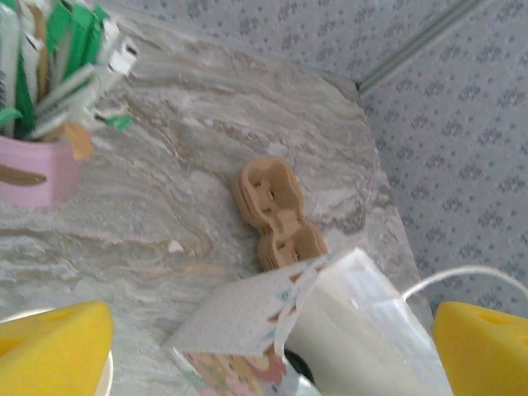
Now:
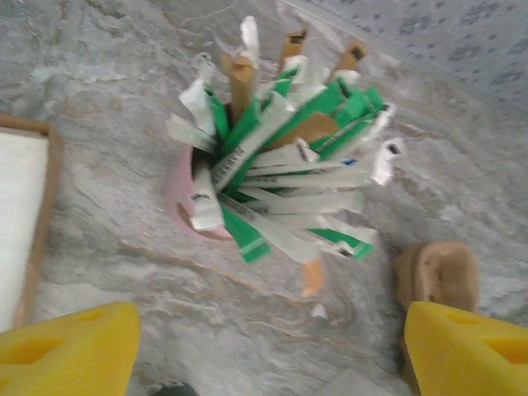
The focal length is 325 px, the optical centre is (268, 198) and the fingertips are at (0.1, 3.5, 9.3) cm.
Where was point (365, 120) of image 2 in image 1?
[94, 27]
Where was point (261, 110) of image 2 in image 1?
out of view
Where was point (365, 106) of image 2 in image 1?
[92, 18]
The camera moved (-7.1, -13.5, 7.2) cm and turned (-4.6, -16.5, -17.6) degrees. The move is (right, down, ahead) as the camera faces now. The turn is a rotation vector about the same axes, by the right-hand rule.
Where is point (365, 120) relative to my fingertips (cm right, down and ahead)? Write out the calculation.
Match in image 1: (94, 27)
Lens distortion: small
Without the rotation = (94, 27) rotated by (4.6, 16.5, 17.6) degrees = (253, -22)
Shift in y = -22 - 120 = -142 px
Pixels from centre = -22 - 198 = -220 px
Depth = (focal length * move down - pixels from centre * move ahead) / shift = (325 * (-13.5) - (-220) * 7.2) / (-142) = (-4387.5 - (-1584)) / (-142) = -2803.5 / (-142) = 19.7 cm
Right of the camera = (x - centre x) * depth / focal length = (365 - 268) * 19.7 / 325 = 5.9 cm
Down from the camera = (y - centre y) * depth / focal length = (120 - 198) * 19.7 / 325 = -4.7 cm
From the fingertips = (right, down, depth) - fingertips = (5.9, -4.7, 19.7) - (0.1, 3.5, 9.3) = (5.8, -8.2, 10.4) cm
If I closed now, would that point be between the fingertips? no
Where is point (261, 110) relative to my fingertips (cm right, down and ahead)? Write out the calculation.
Match in image 1: out of view, so can't triangulate
Estimated depth ≈ 18.4 cm
Right of the camera = (x - centre x) * depth / focal length = (261 - 268) * 18.4 / 325 = -0.4 cm
Down from the camera = (y - centre y) * depth / focal length = (110 - 198) * 18.4 / 325 = -5.0 cm
From the fingertips = (right, down, depth) - fingertips = (-0.4, -5.0, 18.4) - (0.1, 3.5, 9.3) = (-0.5, -8.5, 9.1) cm
If I closed now, would that point be between the fingertips? no
